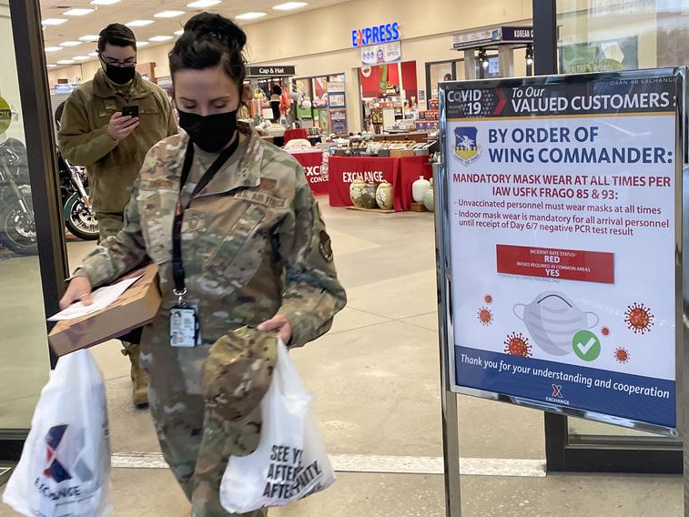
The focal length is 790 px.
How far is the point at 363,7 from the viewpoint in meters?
17.9

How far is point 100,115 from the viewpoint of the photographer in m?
3.39

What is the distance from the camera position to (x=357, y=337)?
4640 millimetres

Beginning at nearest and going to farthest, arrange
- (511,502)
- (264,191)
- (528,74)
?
(264,191) → (511,502) → (528,74)

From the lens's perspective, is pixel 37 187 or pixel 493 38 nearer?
pixel 37 187

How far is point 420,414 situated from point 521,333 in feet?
5.48

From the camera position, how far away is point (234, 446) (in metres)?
1.48

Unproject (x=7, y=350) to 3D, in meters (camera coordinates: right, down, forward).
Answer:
(-1.41, 0.39, 3.33)

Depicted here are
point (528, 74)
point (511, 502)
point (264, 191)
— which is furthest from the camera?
point (528, 74)

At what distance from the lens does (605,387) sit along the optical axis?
1720mm

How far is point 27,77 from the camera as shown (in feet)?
9.78

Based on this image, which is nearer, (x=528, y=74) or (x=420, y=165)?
(x=420, y=165)

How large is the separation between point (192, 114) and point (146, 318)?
413 millimetres

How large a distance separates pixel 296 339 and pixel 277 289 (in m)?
0.22

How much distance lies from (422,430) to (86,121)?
192cm

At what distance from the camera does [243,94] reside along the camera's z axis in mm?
1661

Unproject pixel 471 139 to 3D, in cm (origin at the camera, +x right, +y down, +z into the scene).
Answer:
(29, -28, 183)

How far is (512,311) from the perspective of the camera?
182cm

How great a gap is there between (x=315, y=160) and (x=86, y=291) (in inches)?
407

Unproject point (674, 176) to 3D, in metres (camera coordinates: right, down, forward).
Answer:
(0.66, -0.17, 1.57)

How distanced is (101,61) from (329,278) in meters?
2.17

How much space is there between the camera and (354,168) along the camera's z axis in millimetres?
10164

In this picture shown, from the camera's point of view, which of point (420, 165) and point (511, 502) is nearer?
point (511, 502)
